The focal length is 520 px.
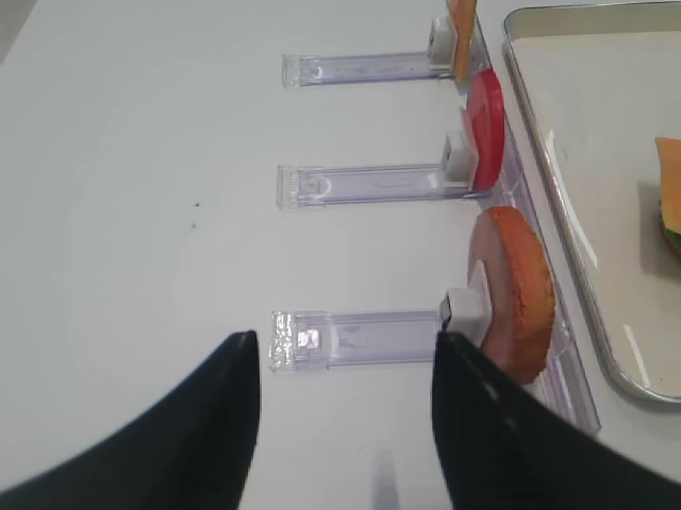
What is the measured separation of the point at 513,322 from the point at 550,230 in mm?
149

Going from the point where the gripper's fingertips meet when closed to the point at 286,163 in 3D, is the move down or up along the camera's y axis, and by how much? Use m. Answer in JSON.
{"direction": "up", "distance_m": 0.083}

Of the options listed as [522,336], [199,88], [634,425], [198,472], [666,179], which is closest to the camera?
[198,472]

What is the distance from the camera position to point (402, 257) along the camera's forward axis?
0.362 m

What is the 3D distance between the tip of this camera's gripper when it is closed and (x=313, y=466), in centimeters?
19.5

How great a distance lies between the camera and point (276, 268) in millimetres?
360

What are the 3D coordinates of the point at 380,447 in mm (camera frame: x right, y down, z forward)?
(21, 120, 291)

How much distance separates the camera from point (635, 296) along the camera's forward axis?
340 mm

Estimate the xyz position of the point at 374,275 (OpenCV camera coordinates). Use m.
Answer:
(0.022, 0.030, 0.355)

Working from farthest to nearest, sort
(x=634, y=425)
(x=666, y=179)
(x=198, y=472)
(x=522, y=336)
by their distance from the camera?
(x=666, y=179), (x=634, y=425), (x=522, y=336), (x=198, y=472)

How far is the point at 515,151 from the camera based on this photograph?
1.335ft

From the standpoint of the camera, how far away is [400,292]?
34.7cm

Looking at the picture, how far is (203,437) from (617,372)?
29.4 centimetres

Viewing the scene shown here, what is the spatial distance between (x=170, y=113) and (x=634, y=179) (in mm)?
378

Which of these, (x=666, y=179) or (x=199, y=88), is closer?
(x=666, y=179)

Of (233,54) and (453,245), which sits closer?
(453,245)

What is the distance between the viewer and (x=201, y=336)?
33.3 centimetres

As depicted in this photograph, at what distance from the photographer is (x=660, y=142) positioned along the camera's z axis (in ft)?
1.215

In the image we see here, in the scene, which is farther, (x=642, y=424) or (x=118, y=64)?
(x=118, y=64)

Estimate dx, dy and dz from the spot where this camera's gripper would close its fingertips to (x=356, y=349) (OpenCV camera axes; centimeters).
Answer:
(0.8, 4.5, 20.3)

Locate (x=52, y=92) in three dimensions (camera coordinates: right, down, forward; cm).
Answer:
(-26.2, -12.6, 47.6)

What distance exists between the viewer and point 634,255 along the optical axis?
35.8cm

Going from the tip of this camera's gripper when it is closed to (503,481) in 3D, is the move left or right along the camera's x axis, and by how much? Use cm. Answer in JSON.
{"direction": "right", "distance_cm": 2.2}

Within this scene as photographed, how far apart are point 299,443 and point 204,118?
0.927ft

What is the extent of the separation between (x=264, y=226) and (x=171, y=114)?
152mm

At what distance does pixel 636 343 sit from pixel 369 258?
17.4 cm

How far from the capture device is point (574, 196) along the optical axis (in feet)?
1.274
